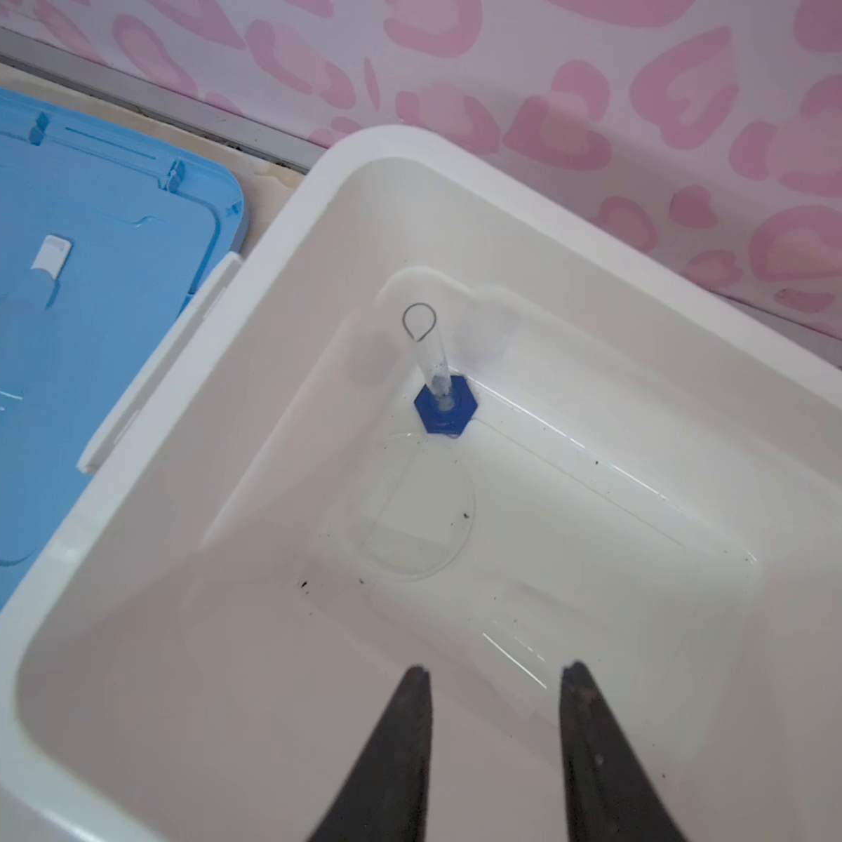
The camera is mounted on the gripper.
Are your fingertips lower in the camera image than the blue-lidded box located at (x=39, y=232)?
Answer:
yes
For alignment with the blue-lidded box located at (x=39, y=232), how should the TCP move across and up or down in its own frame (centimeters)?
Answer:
31.9 to the left / 4.9 up
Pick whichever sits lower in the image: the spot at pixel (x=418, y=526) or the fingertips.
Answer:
the fingertips
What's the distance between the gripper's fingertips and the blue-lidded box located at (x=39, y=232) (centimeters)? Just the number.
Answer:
44.1
